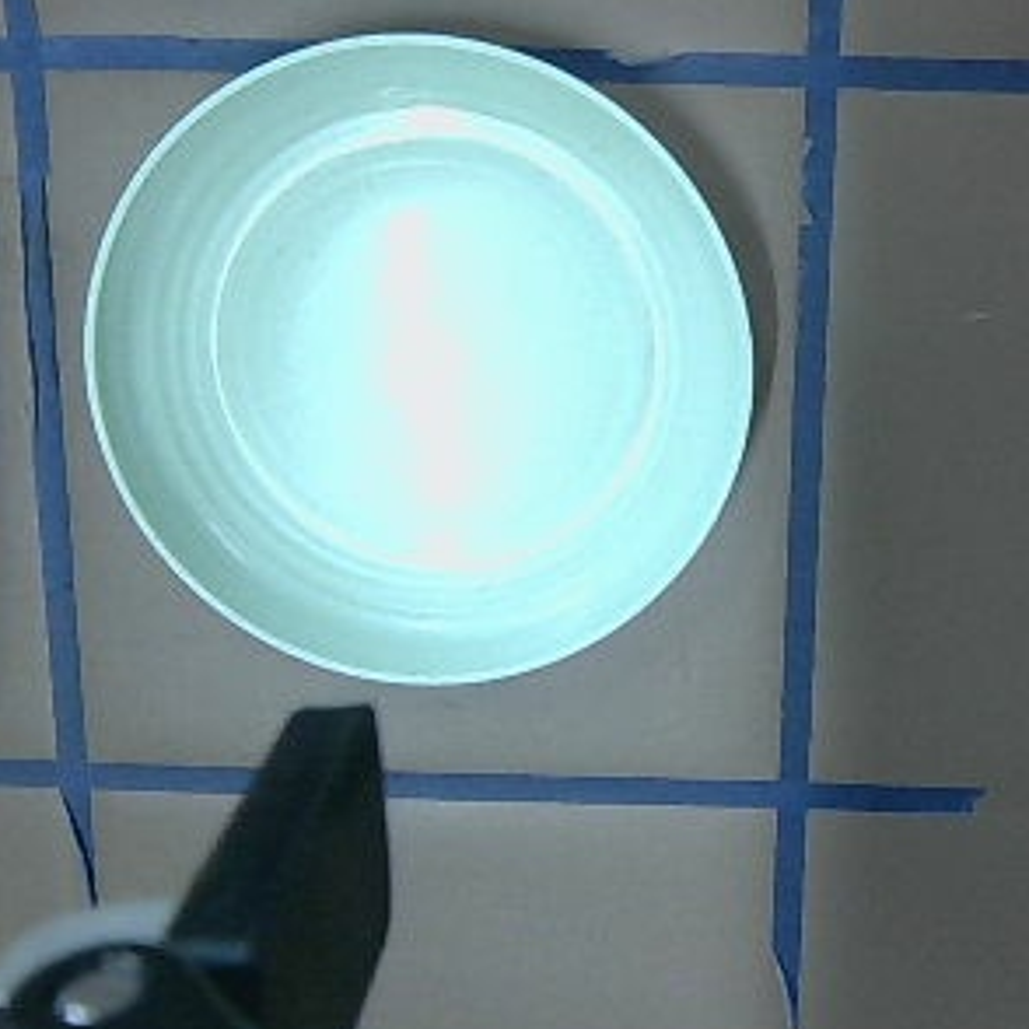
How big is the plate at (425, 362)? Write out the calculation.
True size ≈ 19.6 cm
Edge pixels: (89, 358), (750, 358)
Apparent size = 750 - 89 = 661 px
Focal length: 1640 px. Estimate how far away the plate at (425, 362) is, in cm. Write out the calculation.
Distance from the camera = focal length × true size / apparent size = 1640 × 19.6 / 661 = 48.6 cm
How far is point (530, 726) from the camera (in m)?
0.534
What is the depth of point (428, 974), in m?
0.555
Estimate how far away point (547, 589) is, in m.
0.512
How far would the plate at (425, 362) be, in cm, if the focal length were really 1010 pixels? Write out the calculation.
Distance from the camera = focal length × true size / apparent size = 1010 × 19.6 / 661 = 29.9 cm
